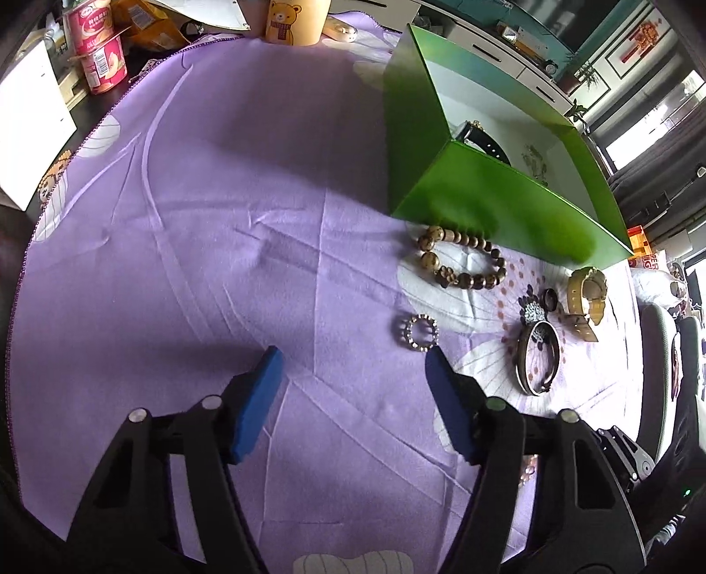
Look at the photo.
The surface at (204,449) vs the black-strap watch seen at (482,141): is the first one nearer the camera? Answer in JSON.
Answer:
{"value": true}
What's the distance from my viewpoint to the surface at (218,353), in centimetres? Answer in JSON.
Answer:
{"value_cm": 11.7}
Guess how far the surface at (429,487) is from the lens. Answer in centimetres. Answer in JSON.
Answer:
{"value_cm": 12.2}
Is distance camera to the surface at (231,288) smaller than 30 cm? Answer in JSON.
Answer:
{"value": true}
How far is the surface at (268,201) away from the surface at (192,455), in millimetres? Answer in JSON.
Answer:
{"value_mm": 136}
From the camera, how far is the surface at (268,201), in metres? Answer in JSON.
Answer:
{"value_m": 0.150}
